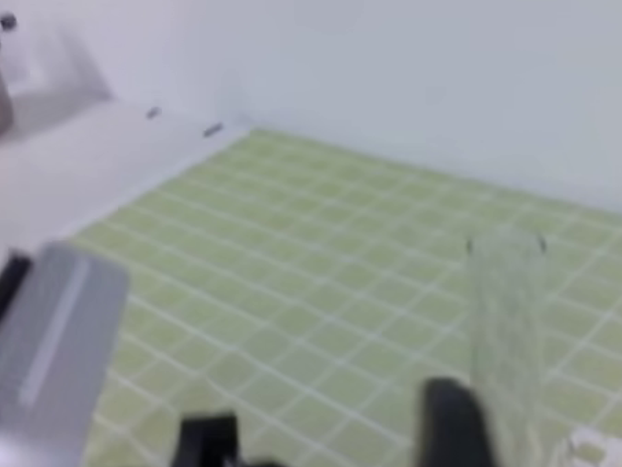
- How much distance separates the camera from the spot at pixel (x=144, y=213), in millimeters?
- Looks like 952 millimeters.
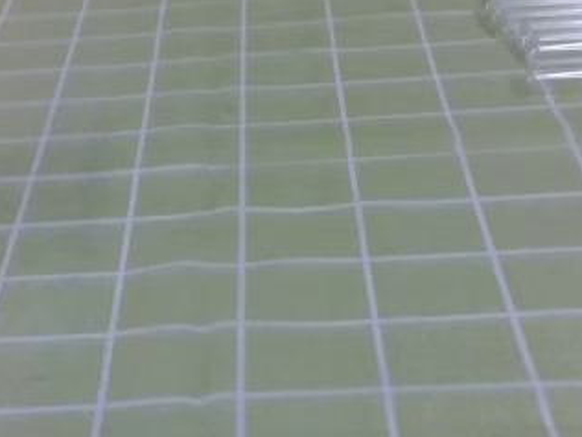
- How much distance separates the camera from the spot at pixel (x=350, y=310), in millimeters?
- Looks like 404 millimeters.
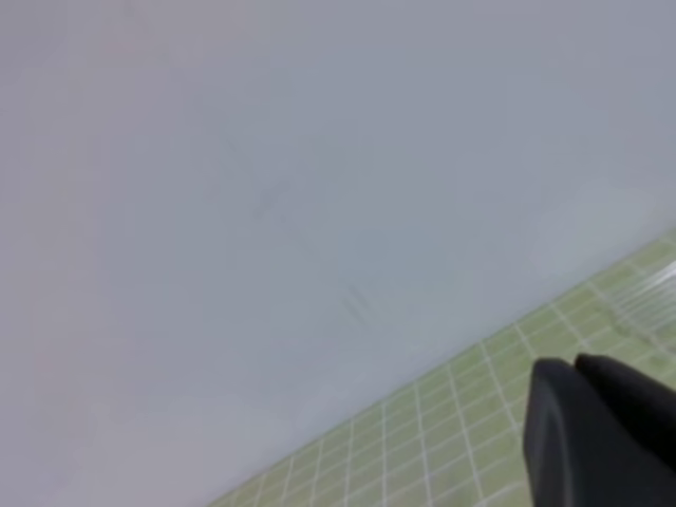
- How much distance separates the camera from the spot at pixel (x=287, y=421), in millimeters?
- Looks like 845 millimeters.
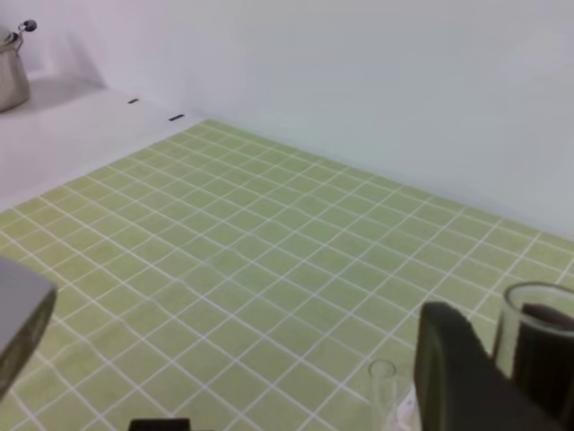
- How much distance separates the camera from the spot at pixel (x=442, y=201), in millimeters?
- Looks like 724 millimeters.
